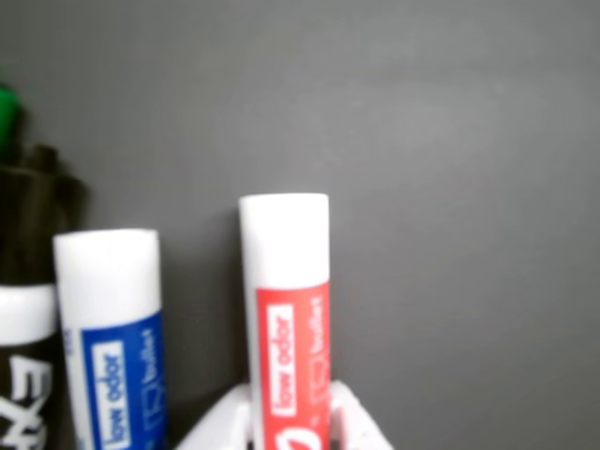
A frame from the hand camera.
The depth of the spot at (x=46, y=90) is 8.2 cm.
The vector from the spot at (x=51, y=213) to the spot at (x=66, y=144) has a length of 2.0 cm.
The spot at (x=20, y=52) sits 8.1 cm from the camera.
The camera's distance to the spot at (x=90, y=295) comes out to 6.7 cm.
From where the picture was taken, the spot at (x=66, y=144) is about 8.2 cm away.
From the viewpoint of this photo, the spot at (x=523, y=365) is 9.1 cm away.
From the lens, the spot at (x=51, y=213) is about 7.4 cm away.
